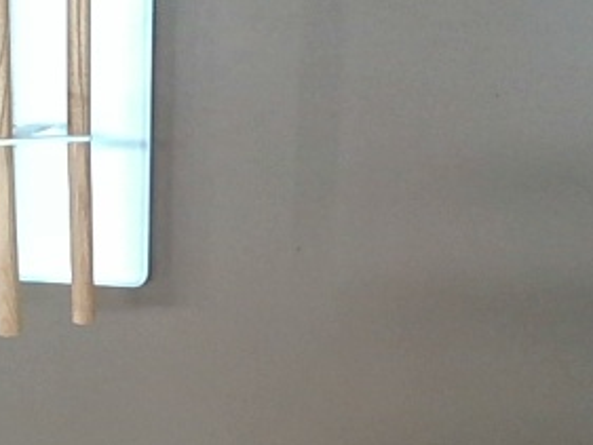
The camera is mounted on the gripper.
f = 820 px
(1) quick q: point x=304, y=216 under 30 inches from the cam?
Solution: yes
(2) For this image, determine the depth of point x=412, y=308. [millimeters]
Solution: Close to 624 millimeters.
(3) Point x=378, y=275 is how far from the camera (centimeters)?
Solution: Depth: 62.1 centimeters.
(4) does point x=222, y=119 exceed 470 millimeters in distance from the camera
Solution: yes
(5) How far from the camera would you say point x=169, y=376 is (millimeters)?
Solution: It's about 639 millimeters away.
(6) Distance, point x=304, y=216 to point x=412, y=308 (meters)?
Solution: I get 0.109 meters.
